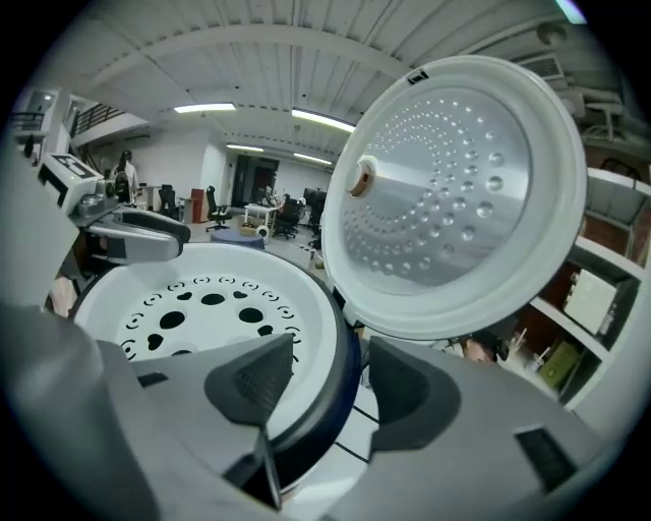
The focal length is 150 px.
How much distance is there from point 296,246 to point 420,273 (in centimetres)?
265.7

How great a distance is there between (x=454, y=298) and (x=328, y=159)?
5.423m

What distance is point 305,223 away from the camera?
6458 mm

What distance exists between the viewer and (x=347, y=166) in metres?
0.212

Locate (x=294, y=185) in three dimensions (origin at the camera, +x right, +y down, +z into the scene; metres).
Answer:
(-1.321, -2.905, 5.404)

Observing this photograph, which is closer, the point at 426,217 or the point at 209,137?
the point at 426,217

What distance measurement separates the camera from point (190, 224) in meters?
3.343

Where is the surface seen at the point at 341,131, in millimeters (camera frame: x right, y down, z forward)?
(266, -2909, 2816)

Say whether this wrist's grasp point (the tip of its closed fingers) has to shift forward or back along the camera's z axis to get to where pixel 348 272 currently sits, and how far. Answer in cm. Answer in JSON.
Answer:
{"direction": "forward", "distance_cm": 6.9}

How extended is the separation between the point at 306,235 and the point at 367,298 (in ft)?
16.400

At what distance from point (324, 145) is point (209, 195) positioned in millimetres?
3349

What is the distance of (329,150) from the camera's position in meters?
4.117

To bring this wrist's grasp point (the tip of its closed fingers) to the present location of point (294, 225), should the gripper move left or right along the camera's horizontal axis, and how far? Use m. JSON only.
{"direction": "left", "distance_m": 1.049}

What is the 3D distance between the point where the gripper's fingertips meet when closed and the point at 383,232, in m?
0.107

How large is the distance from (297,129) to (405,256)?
4436mm

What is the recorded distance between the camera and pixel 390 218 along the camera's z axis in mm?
136

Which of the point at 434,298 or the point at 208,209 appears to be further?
the point at 208,209

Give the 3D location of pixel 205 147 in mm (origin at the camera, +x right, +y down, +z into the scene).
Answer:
(-3413, -3192, 2965)

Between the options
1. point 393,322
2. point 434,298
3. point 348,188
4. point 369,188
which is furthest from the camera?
point 348,188

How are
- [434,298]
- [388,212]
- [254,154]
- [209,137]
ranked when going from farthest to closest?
1. [254,154]
2. [209,137]
3. [388,212]
4. [434,298]

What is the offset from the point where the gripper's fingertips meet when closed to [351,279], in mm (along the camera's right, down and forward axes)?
(31, -34, 60)

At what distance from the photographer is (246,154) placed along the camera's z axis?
15.366ft

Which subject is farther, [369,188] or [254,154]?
[254,154]

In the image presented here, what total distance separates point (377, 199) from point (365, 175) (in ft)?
0.145

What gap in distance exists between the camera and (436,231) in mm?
94

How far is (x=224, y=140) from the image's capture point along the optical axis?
3543 mm

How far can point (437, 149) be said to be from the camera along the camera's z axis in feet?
0.300
